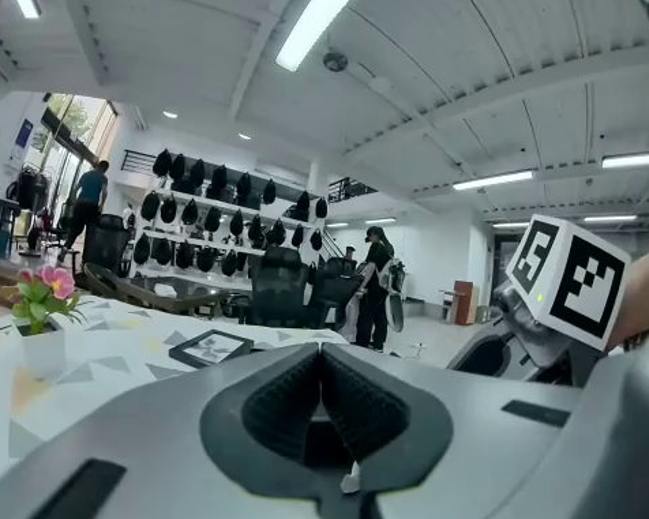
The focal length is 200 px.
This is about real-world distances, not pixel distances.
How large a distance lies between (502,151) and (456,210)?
6.904ft

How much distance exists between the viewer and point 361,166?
334.2cm

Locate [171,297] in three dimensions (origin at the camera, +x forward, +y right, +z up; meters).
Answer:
(1.010, -0.870, -0.234)

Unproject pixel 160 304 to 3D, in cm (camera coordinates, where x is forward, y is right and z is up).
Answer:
(96.1, -91.0, -26.9)

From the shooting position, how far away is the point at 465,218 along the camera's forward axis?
4026 mm

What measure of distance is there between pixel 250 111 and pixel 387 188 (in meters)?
2.73

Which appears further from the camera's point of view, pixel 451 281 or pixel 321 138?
pixel 451 281

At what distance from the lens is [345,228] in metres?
6.04

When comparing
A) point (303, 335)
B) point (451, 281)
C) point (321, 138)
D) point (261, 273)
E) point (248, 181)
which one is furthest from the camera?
point (451, 281)

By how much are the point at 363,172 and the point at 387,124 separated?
1142 mm

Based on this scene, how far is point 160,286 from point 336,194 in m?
4.98

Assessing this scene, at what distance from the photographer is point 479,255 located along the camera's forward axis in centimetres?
429.3

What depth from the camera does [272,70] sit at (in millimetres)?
1567

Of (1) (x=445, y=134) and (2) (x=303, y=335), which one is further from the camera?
(1) (x=445, y=134)

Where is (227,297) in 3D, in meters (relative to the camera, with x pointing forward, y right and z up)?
(1.478, -0.738, -0.300)

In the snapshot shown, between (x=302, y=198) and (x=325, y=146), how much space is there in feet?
4.11

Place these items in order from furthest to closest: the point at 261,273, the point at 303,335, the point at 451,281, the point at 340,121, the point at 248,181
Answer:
the point at 451,281 > the point at 340,121 > the point at 248,181 > the point at 261,273 > the point at 303,335

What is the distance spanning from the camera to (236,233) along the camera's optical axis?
76.77 inches

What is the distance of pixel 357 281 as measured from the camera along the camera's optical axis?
6.368ft

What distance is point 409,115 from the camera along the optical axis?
197.7 cm

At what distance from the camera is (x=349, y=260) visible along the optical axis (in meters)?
1.84

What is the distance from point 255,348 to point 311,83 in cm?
244.5

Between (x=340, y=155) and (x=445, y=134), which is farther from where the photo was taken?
(x=340, y=155)
